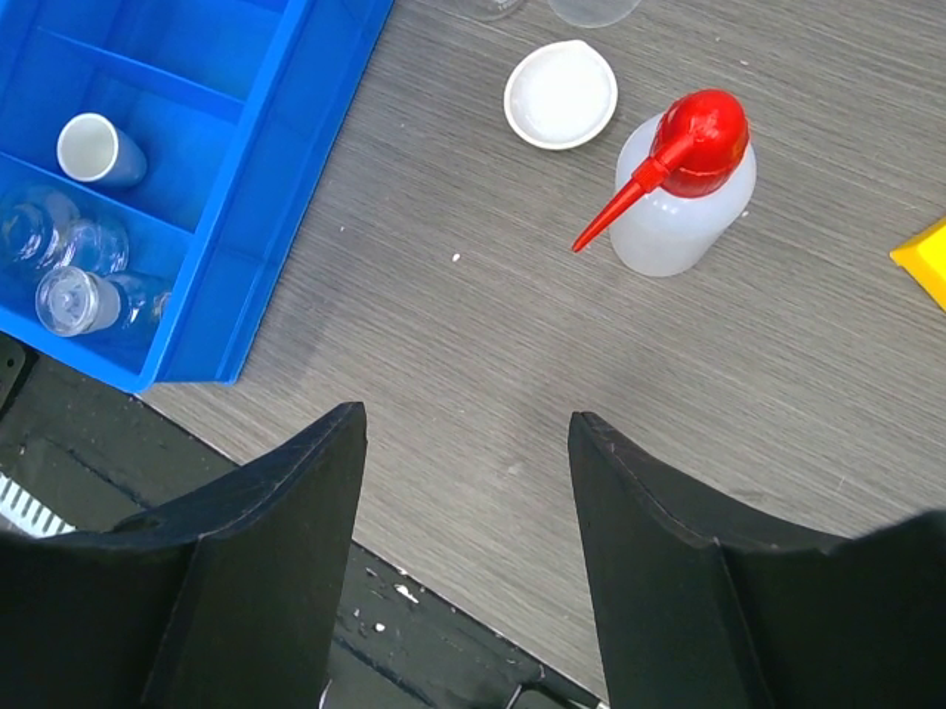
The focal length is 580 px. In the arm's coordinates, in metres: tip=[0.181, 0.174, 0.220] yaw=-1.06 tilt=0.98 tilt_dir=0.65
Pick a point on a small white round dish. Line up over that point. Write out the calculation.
Small white round dish: pixel (559, 102)
Where the gripper would land: (541, 414)
Error right in the image ~ 0.015 m
Error up in the image ~ 0.186 m
Image right, in the arm's axes = (cos(yaw), sin(yaw)) = (cos(-1.06), sin(-1.06)) = (0.489, -0.872)
Image up, in the arm's axes = (-sin(yaw), cos(yaw)) = (0.872, 0.489)
Move = error right * image right + error up * image up = 0.015 * (0.489, -0.872) + 0.186 * (0.872, 0.489) = (0.170, 0.078) m
New position = tip + move = (0.181, 0.174) + (0.170, 0.078) = (0.351, 0.252) m
Length of the move = sqrt(0.170**2 + 0.078**2) = 0.187 m
Lined up before the move (within 0.02 m)? 0.187 >= 0.02, so no
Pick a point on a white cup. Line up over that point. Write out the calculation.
White cup: pixel (96, 154)
Where the gripper would land: (541, 414)
Error right in the image ~ -0.287 m
Error up in the image ~ 0.170 m
Image right, in the arm's axes = (cos(yaw), sin(yaw)) = (cos(-1.06), sin(-1.06)) = (0.489, -0.872)
Image up, in the arm's axes = (-sin(yaw), cos(yaw)) = (0.872, 0.489)
Move = error right * image right + error up * image up = -0.287 * (0.489, -0.872) + 0.170 * (0.872, 0.489) = (0.008, 0.333) m
New position = tip + move = (0.181, 0.174) + (0.008, 0.333) = (0.189, 0.507) m
Length of the move = sqrt(0.008**2 + 0.333**2) = 0.333 m
Lined up before the move (within 0.02 m)? 0.333 >= 0.02, so no
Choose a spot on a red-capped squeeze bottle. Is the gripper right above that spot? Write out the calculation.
Red-capped squeeze bottle: pixel (688, 161)
Where the gripper would land: (541, 414)
Error right in the image ~ 0.067 m
Error up in the image ~ 0.093 m
Image right, in the arm's axes = (cos(yaw), sin(yaw)) = (cos(-1.06), sin(-1.06)) = (0.489, -0.872)
Image up, in the arm's axes = (-sin(yaw), cos(yaw)) = (0.872, 0.489)
Move = error right * image right + error up * image up = 0.067 * (0.489, -0.872) + 0.093 * (0.872, 0.489) = (0.114, -0.013) m
New position = tip + move = (0.181, 0.174) + (0.114, -0.013) = (0.295, 0.161) m
Length of the move = sqrt(0.114**2 + (-0.013)**2) = 0.115 m
Lined up (within 0.02 m)? 0.115 >= 0.02, so no
